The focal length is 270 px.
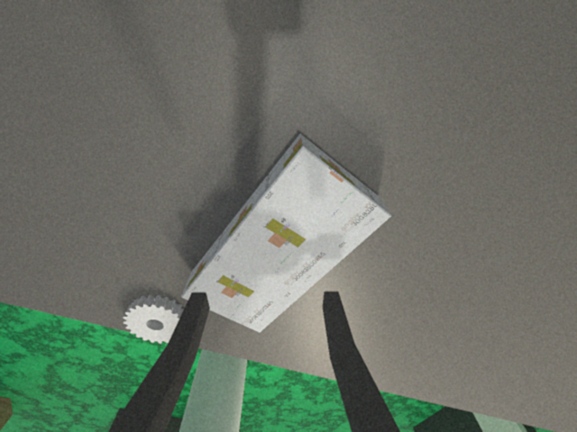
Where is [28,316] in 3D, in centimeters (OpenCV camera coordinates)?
(-119.0, 46.0, 121.5)

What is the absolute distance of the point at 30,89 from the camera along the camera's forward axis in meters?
0.143

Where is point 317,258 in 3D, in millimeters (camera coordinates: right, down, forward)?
(19, 28, 173)

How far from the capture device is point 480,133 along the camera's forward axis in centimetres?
15.9

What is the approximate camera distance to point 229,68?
139mm

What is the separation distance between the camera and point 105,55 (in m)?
0.135

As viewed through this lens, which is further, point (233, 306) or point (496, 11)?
point (233, 306)

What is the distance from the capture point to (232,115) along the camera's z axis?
15.1 cm

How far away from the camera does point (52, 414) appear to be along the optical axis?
66.92 inches

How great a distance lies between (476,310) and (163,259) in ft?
0.904

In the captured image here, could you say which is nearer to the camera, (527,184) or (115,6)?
(115,6)

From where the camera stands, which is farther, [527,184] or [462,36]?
[527,184]

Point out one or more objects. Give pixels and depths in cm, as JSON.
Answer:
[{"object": "gear", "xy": [152, 310], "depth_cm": 22.0}, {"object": "box", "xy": [286, 237], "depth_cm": 16.3}]

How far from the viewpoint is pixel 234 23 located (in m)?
0.129

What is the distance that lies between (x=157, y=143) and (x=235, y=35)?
0.245ft

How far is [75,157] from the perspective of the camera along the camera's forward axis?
0.162 metres

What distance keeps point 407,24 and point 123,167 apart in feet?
0.583

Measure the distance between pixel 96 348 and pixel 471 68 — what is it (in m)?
1.783
